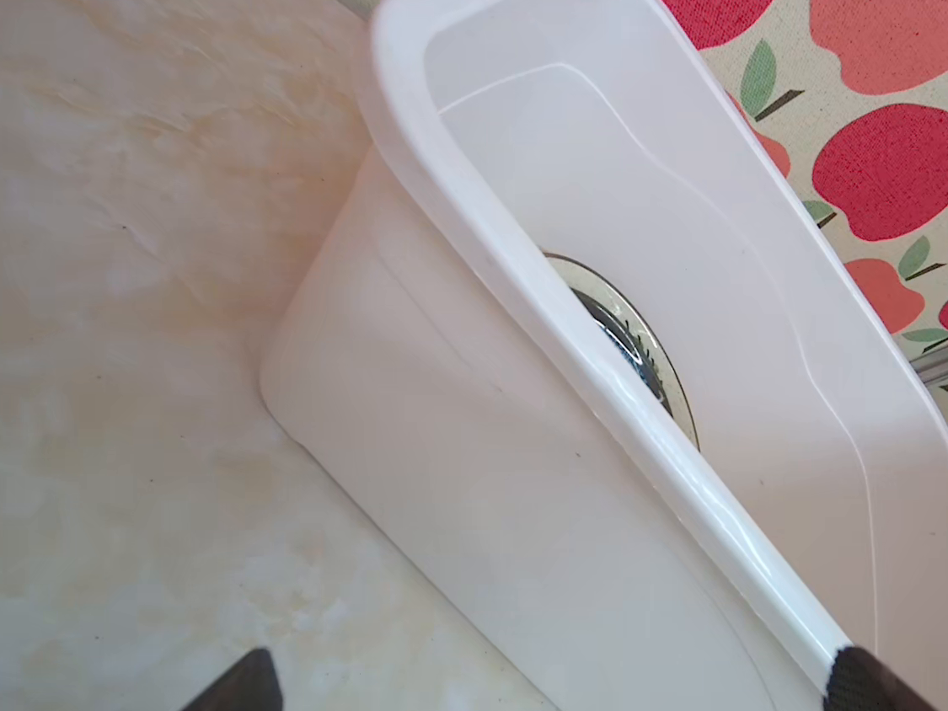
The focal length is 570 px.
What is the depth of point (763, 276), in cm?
34.4
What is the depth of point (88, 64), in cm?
26.5
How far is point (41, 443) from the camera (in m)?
0.20
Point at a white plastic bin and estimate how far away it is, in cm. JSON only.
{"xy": [661, 569], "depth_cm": 18.3}
